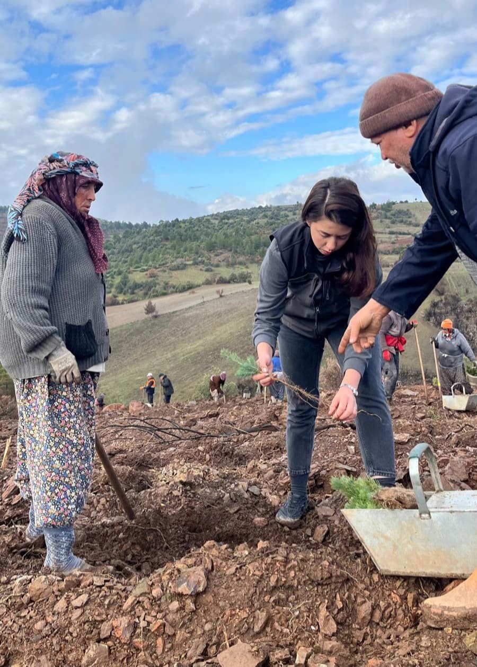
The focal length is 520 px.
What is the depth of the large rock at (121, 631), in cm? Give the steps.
Edges: (123, 615), (123, 643)
Actual span ~ 10.0 cm
Span in the image = 643 - 615 = 28 px
Distance from the camera = focal length * actual span / span in the image = 520 * 10.0 / 28 = 185.7 cm
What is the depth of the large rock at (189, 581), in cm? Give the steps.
Edges: (172, 585), (207, 585)
Actual span ~ 13.2 cm
Span in the image = 207 - 172 = 35 px
Distance from the camera = focal length * actual span / span in the image = 520 * 13.2 / 35 = 196.1 cm
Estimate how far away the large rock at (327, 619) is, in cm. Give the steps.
Edges: (322, 602), (330, 636)
Actual span ~ 12.3 cm
Span in the image = sqrt((330 - 322)**2 + (636 - 602)**2) = 35 px
Distance from the camera = focal length * actual span / span in the image = 520 * 12.3 / 35 = 182.7 cm
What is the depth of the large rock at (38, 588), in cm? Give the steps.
Edges: (28, 596), (51, 585)
Actual span ~ 10.1 cm
Span in the image = sqrt((51 - 28)**2 + (596 - 585)**2) = 25 px
Distance from the camera = focal length * actual span / span in the image = 520 * 10.1 / 25 = 210.1 cm
